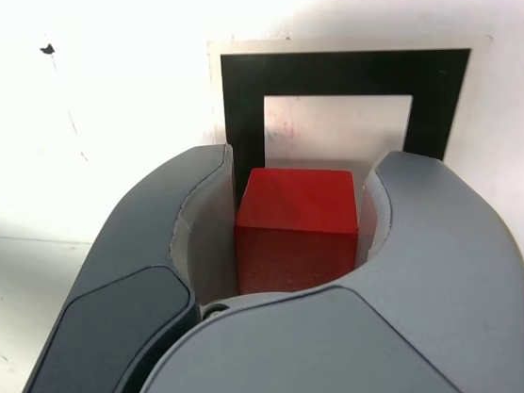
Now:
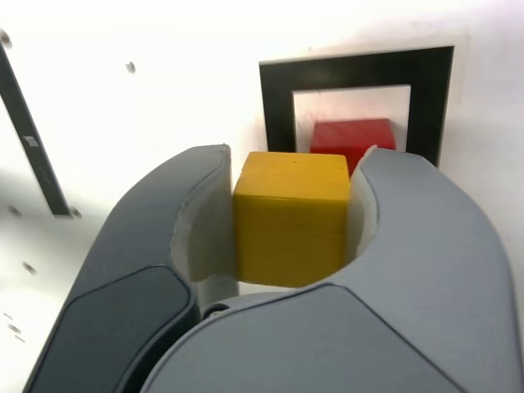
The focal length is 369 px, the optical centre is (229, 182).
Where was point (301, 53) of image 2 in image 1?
[276, 46]
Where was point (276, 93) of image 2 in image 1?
[242, 97]
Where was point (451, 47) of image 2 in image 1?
[468, 50]
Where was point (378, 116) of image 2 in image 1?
[369, 133]
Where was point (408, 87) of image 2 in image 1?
[409, 98]
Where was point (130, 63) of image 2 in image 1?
[48, 47]
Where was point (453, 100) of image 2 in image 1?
[463, 117]
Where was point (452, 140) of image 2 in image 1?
[456, 166]
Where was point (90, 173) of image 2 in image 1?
[0, 186]
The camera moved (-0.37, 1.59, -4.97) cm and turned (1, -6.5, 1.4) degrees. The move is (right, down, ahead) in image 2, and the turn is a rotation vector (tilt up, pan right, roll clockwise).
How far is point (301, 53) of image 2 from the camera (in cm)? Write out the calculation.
Match in image 1: (276, 46)
Lens distortion: small
With the camera's turn undone = (276, 46) rotated by (-1, 6.5, -1.4) degrees = (316, 49)
Disparity in x = 316 - 301 = 15 px
Pixels from centre = 316 - 229 = 87 px
Depth = (focal length × move right - pixels from centre × move ahead) / disparity = (369 × (-0.37) - 87 × (-4.97)) / 15 = (-136.53 - (-432.39)) / 15 = 295.86 / 15 = 19.7 cm
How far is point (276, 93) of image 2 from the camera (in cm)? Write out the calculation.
Match in image 1: (242, 97)
Lens distortion: small
With the camera's turn undone = (242, 97) rotated by (-1, 6.5, -1.4) degrees = (282, 102)
Disparity in y = 102 - 93 = 9 px, too small to triangulate
Depth by eye ≈ 21.2 cm
